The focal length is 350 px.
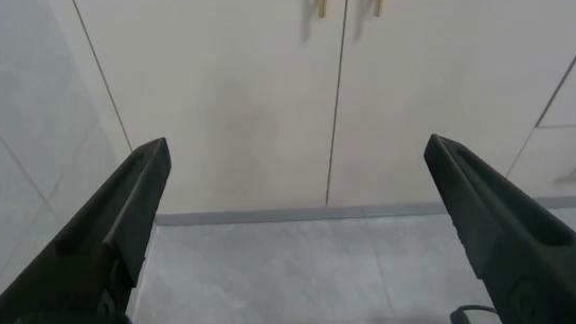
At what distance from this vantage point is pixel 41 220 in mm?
474

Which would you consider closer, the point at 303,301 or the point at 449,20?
the point at 449,20

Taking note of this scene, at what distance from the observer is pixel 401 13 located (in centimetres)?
53.8

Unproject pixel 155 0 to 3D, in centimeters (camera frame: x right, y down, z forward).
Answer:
(-19.4, -23.5, 49.2)

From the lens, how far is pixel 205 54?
0.55 meters

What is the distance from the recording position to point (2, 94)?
0.41 m

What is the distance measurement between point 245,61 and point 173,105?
15.4 centimetres

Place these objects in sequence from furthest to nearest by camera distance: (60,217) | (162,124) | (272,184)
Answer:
1. (272,184)
2. (162,124)
3. (60,217)

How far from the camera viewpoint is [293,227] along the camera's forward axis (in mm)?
903

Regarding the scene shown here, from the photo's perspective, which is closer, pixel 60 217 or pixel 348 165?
pixel 60 217

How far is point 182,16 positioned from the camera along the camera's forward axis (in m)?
0.51

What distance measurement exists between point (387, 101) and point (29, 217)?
0.60 metres

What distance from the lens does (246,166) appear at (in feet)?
2.36

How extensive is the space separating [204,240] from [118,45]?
0.52 meters

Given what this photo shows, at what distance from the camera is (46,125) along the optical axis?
0.48 metres

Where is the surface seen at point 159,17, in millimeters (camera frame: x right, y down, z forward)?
(-194, -217, 508)

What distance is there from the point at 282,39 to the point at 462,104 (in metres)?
0.37
